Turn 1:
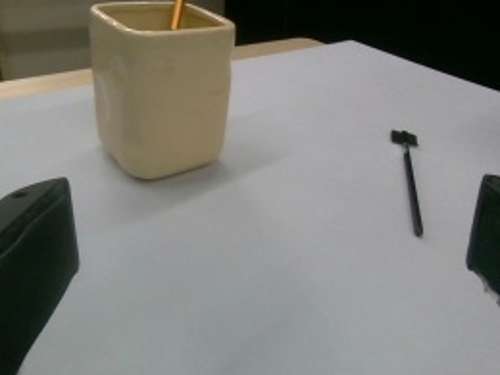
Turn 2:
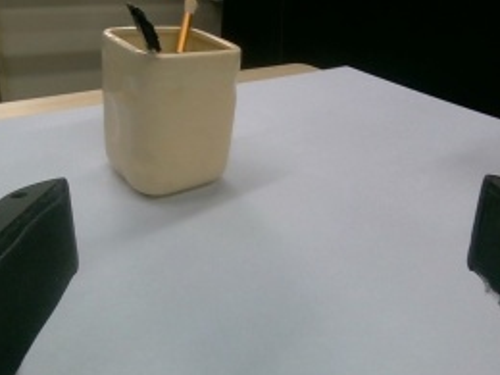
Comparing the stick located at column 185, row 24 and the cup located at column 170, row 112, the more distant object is the stick.
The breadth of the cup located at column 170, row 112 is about 3.8 inches.
